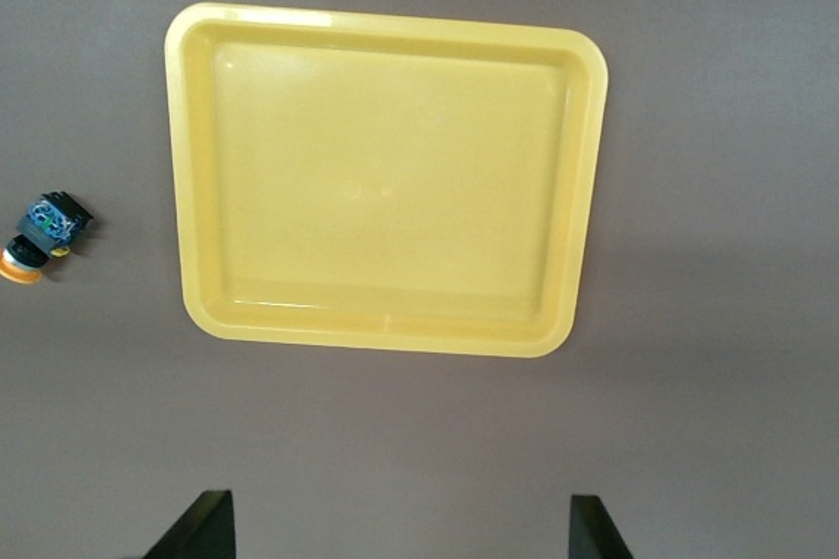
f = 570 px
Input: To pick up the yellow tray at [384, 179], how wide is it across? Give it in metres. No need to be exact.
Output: 0.34
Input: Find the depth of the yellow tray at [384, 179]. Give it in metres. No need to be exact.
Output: 0.48
